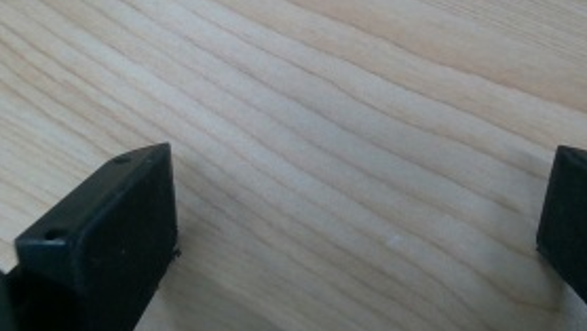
### Tell me the distance from the camera to the spot at pixel column 212, row 81. Answer in inches.
4.8 in

### What's the z-distance of the spot at pixel column 550, row 89 from the camera? Answer in inches.
4.7 in

### Compute the depth of the spot at pixel column 222, row 81 in camera coordinates. Answer in inches.
4.8 in

### How much distance separates the camera from the spot at pixel column 427, row 68? Answer in inches.
4.8 in

### Of the two, the spot at pixel column 153, row 176 and the spot at pixel column 404, row 201, which one is farther back?
the spot at pixel column 404, row 201

### How far does the camera sit from the spot at pixel column 47, row 195? Answer in inches.
4.4 in

### need distance the spot at pixel column 47, row 195 to the spot at pixel column 222, row 81
Answer in inches.
2.0 in

